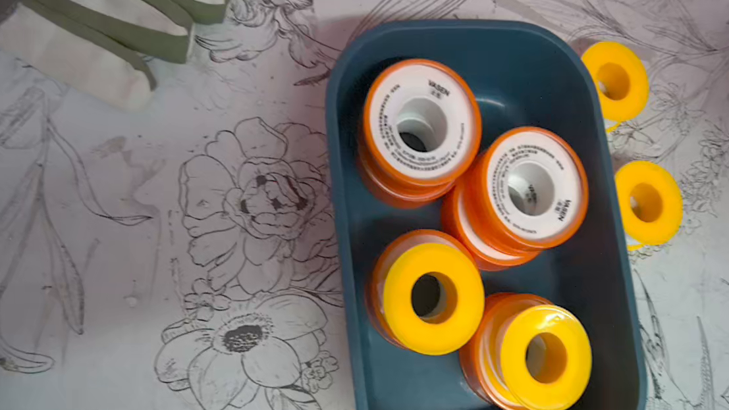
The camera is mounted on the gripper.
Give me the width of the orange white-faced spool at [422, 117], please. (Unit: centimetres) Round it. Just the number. 7
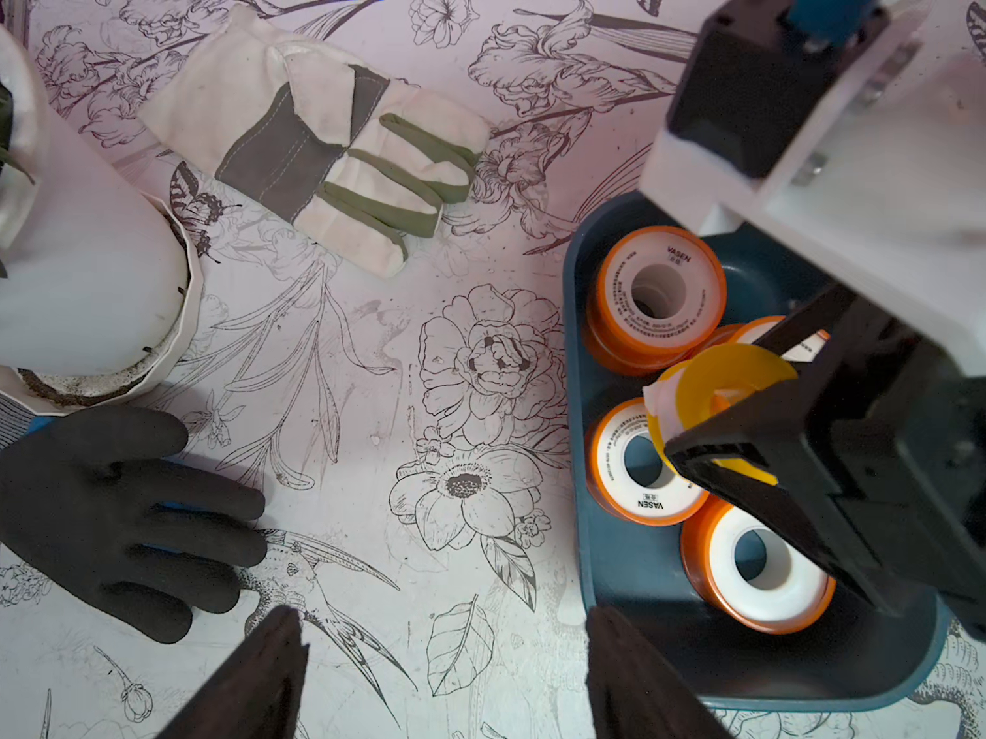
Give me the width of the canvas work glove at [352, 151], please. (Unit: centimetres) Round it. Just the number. 14
